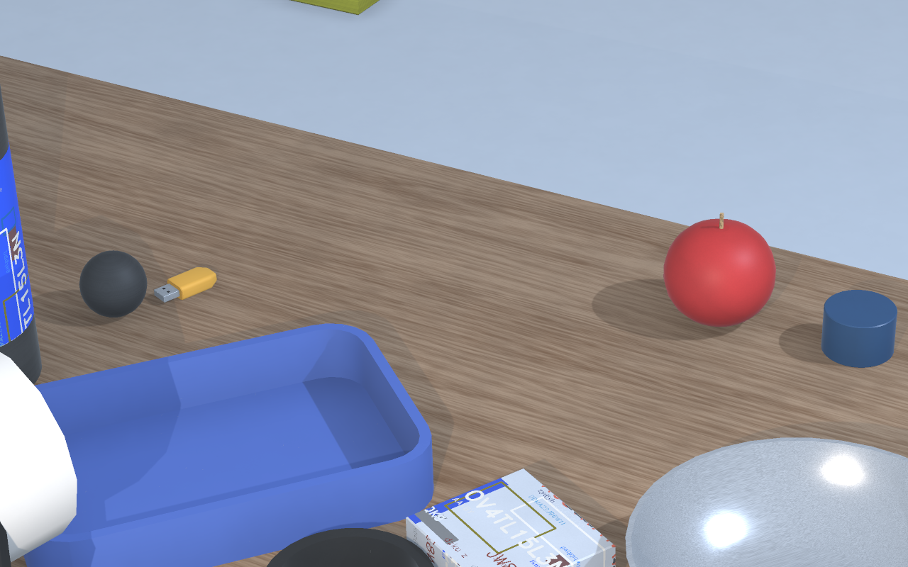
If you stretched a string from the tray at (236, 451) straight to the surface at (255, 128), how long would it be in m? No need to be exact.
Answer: about 0.4 meters
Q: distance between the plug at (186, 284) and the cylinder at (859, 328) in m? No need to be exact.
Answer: about 0.4 meters
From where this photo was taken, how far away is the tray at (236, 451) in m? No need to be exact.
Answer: about 1.3 meters
